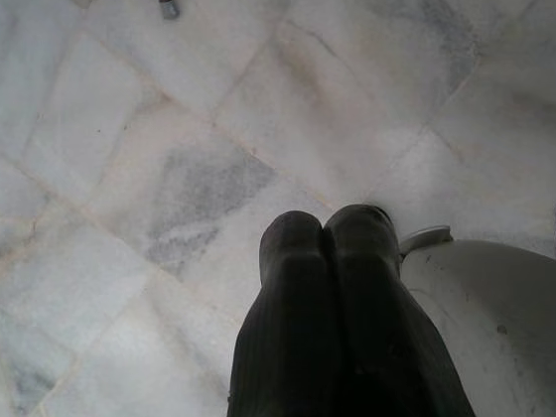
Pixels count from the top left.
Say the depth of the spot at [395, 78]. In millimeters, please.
591
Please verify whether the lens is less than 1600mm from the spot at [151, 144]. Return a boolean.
True
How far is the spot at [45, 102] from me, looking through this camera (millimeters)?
686
